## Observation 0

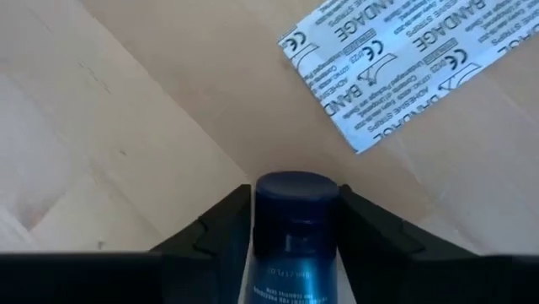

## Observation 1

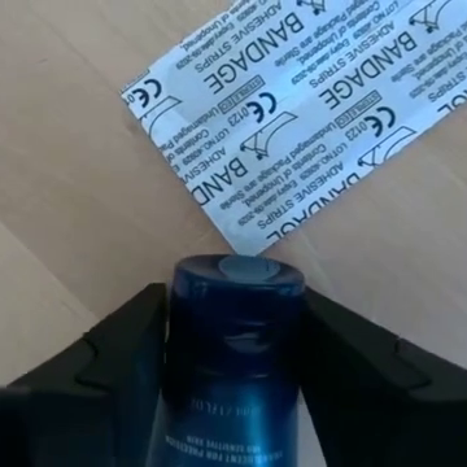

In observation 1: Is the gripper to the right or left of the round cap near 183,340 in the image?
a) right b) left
a
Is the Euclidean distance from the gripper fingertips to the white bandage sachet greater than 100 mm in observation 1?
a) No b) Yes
a
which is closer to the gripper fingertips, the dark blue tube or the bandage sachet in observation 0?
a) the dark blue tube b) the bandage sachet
a
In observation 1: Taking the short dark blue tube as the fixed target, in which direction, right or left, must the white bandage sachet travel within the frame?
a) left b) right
a
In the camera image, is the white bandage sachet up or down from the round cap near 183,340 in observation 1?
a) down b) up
b
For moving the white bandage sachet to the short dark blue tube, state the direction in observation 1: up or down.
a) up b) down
b
